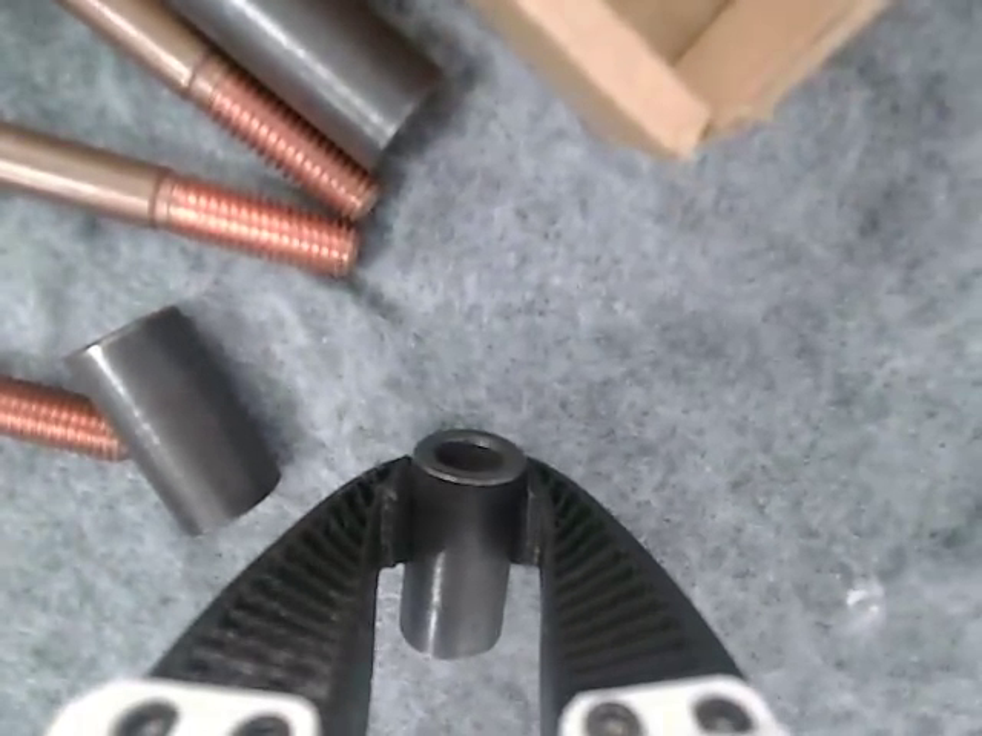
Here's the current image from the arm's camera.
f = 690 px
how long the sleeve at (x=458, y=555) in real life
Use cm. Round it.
I make the sleeve at (x=458, y=555) about 4 cm.
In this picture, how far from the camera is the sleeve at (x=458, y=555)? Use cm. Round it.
Its depth is about 11 cm.
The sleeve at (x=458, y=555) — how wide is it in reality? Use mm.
20 mm, roughly.
